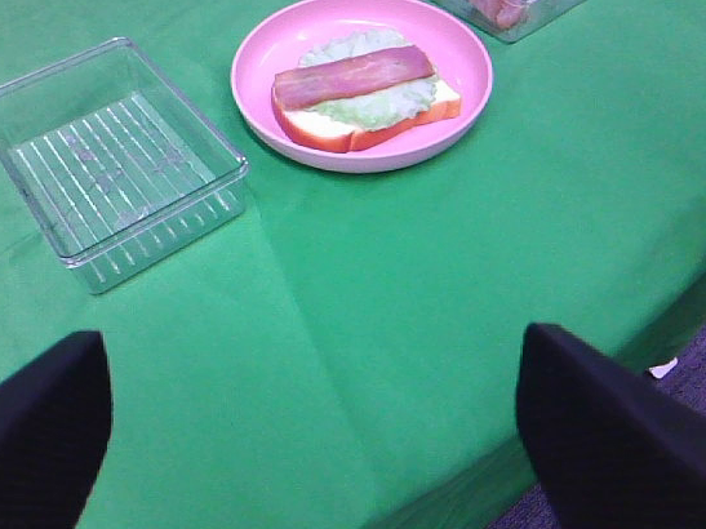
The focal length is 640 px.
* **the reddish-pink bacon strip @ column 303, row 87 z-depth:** 20 in
